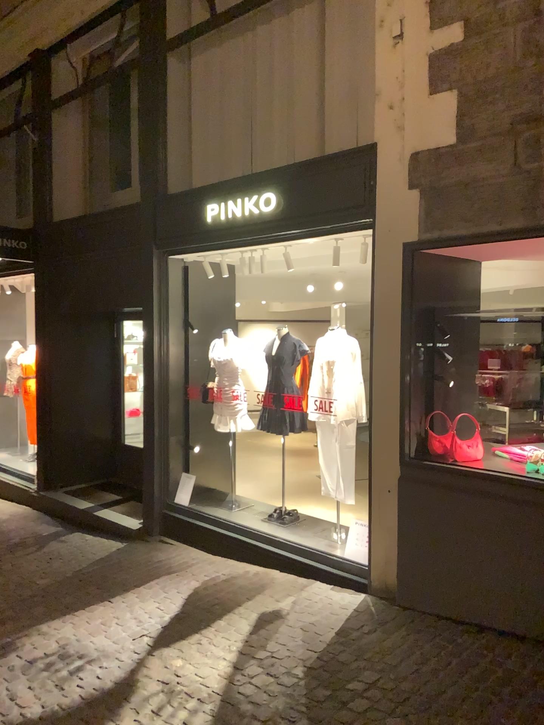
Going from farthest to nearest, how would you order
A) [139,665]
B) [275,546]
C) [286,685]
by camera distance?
[275,546] > [139,665] > [286,685]

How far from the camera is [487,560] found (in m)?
3.54

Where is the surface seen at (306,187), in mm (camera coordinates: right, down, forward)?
(262, -1252, 4512)

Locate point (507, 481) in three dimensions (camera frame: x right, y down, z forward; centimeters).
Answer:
(137, 74, 351)

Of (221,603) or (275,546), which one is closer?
(221,603)

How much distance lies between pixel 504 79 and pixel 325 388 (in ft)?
7.94

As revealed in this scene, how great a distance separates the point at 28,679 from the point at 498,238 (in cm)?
366

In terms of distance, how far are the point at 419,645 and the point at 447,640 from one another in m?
0.17

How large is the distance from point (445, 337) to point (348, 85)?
1894 millimetres

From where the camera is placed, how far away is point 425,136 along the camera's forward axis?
379cm

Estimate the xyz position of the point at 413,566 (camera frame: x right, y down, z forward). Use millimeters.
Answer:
(919, 1364, 3891)

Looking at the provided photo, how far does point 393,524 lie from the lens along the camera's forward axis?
4.02 meters

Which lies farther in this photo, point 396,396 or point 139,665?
point 396,396

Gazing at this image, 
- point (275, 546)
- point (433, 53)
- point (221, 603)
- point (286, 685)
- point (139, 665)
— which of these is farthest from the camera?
point (275, 546)

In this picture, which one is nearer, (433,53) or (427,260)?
(433,53)

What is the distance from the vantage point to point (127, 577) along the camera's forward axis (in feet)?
15.7

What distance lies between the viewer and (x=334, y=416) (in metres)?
4.46

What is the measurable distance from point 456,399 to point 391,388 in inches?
23.3

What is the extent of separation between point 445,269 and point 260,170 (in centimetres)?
166

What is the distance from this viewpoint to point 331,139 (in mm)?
4348

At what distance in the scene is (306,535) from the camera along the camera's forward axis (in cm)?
496

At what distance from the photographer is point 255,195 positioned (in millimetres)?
4844

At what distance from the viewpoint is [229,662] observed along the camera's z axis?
3354 millimetres
